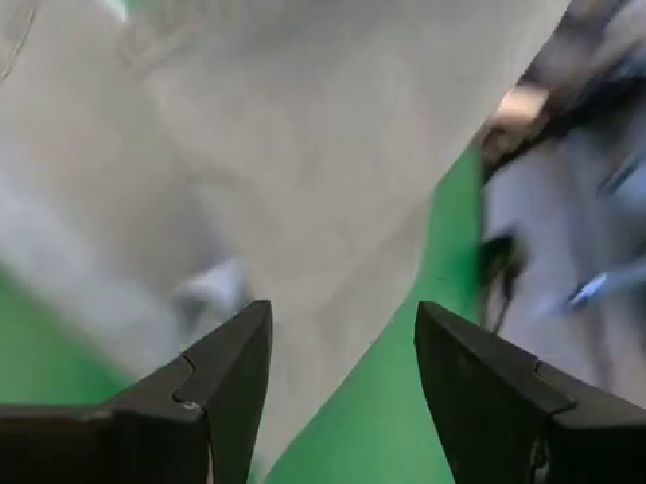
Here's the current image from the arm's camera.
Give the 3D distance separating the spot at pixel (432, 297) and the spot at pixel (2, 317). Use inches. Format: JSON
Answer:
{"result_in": 15.2}
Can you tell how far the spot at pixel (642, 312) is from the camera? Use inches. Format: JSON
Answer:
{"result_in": 102.8}
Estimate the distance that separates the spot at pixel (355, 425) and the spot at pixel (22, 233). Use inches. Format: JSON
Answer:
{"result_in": 11.4}
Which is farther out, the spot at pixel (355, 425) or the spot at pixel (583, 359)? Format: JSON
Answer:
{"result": "spot at pixel (583, 359)"}
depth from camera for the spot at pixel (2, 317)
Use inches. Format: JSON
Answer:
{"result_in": 10.3}
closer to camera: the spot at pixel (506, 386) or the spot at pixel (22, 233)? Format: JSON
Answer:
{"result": "spot at pixel (506, 386)"}
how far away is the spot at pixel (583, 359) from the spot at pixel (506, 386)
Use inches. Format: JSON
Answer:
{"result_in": 96.6}
